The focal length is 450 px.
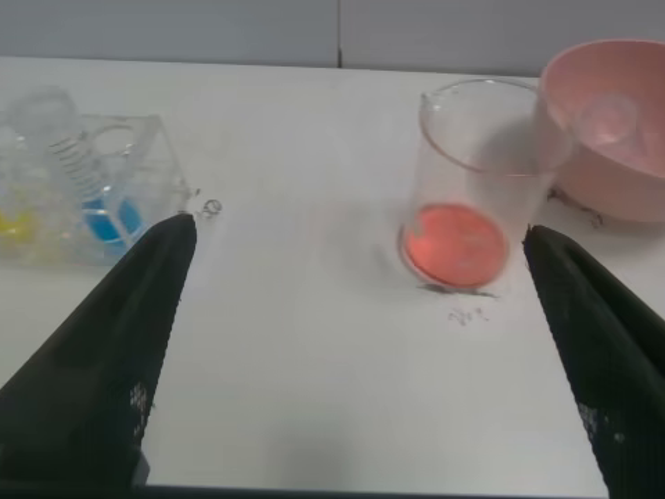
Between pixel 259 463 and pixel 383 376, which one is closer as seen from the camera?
pixel 259 463

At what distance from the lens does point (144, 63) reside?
463mm

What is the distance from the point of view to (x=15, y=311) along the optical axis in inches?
11.41

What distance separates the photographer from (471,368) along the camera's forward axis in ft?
0.866

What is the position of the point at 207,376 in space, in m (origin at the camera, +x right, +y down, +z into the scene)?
(-0.074, 0.075, 0.262)

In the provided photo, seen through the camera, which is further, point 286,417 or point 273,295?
point 273,295

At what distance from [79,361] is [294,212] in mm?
266

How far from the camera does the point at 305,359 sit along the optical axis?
0.268 meters

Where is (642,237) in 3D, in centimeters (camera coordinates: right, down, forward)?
(21.9, -0.8, 32.1)

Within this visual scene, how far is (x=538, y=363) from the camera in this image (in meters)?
0.265

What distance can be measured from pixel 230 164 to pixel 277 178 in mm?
44

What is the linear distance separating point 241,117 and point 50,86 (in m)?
0.210

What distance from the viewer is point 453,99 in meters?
0.273

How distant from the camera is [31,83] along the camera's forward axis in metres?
0.448

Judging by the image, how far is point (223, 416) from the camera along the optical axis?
9.77 inches

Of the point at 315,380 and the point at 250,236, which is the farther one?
the point at 250,236

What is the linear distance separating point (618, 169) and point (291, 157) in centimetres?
23.1

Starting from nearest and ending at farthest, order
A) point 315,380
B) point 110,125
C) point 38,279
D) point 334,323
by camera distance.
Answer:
point 315,380 → point 334,323 → point 38,279 → point 110,125

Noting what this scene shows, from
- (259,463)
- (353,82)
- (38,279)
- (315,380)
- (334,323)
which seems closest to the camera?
(259,463)

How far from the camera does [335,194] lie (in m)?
0.347

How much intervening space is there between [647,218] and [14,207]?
40.7cm

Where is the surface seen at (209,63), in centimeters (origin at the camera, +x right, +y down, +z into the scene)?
(-12.6, -19.1, 46.0)

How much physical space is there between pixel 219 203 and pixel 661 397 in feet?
1.018
